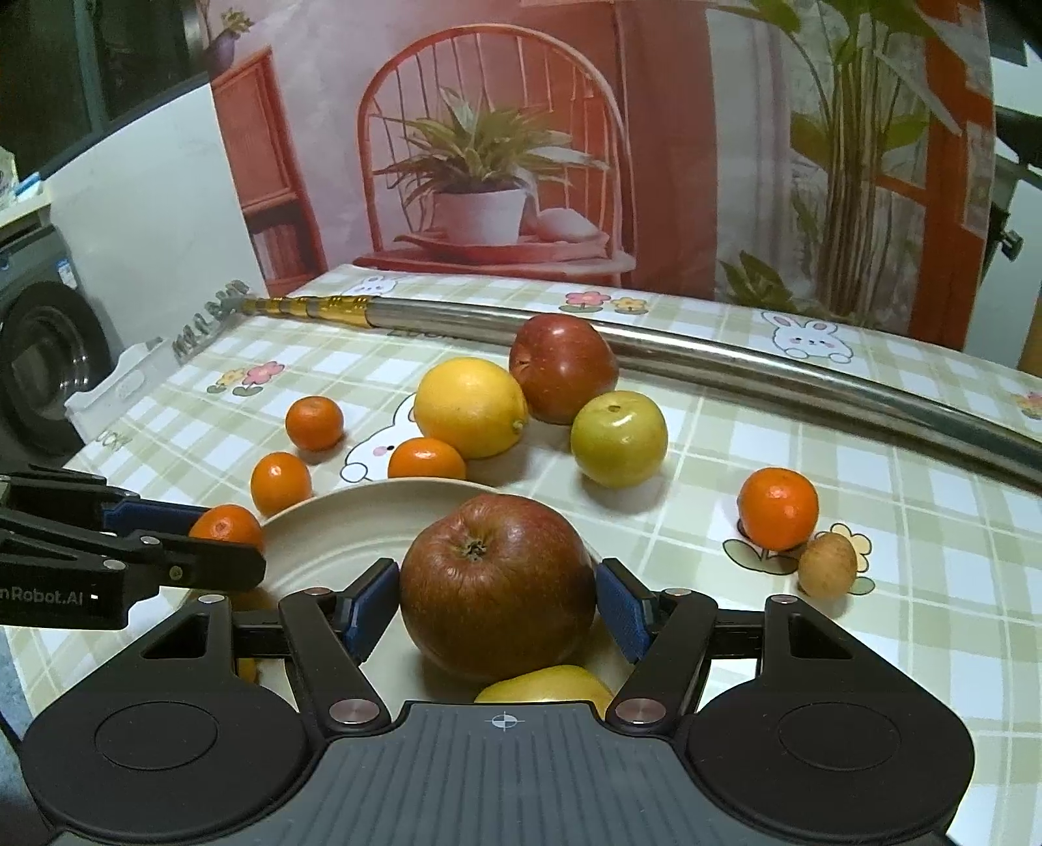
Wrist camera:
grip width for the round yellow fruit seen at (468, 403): 6.1 centimeters
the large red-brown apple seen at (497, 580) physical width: 5.5 centimeters
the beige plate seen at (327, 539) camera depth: 22.1 centimeters
